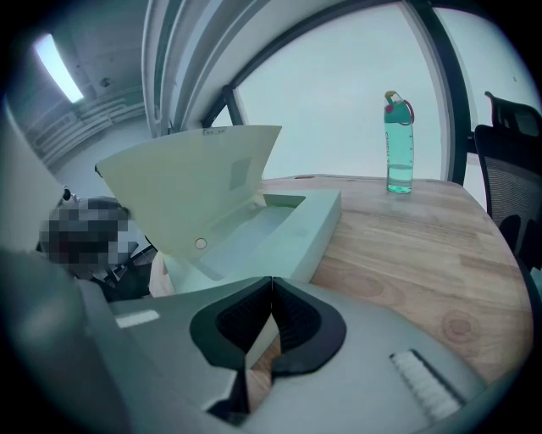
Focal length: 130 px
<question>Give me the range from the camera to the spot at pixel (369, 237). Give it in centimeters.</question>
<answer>From the viewpoint of this photo, the spot at pixel (369, 237) is 19 centimeters away.</answer>
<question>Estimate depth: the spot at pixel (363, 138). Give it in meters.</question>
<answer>Looking through the camera, the spot at pixel (363, 138) is about 0.60 meters away.</answer>
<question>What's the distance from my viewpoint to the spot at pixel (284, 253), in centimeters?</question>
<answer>The spot at pixel (284, 253) lies at roughly 14 centimeters from the camera.</answer>
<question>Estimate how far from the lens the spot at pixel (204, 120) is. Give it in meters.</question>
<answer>Seen from the camera, the spot at pixel (204, 120) lies at a depth of 1.57 meters.</answer>
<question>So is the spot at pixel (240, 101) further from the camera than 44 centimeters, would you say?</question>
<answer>yes</answer>
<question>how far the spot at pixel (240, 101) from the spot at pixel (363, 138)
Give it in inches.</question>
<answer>The direct distance between the spot at pixel (240, 101) and the spot at pixel (363, 138) works out to 48 inches.</answer>
